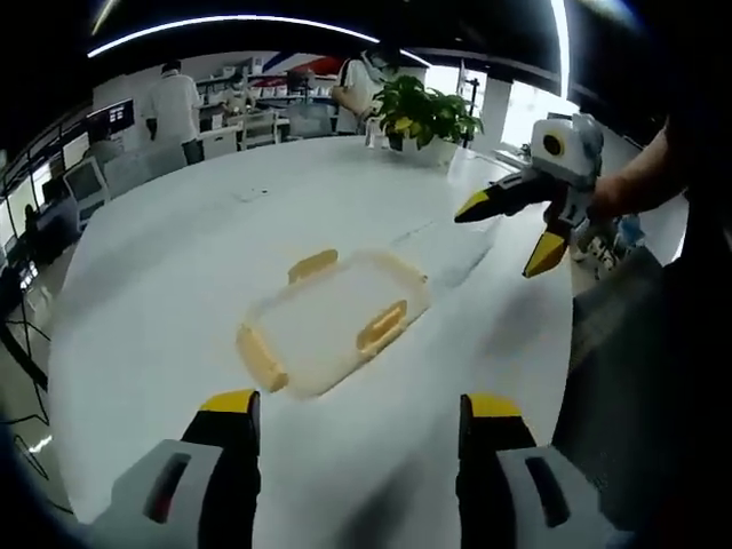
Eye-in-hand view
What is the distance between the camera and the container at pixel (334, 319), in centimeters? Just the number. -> 22.7
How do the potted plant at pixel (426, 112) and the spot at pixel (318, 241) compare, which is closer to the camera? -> spot at pixel (318, 241)
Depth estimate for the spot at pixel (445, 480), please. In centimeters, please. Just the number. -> 12.2
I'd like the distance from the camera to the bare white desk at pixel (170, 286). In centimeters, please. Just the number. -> 23.4
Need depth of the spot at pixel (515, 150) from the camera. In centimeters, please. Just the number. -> 376.1
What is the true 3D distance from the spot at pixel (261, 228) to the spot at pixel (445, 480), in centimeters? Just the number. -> 38.5
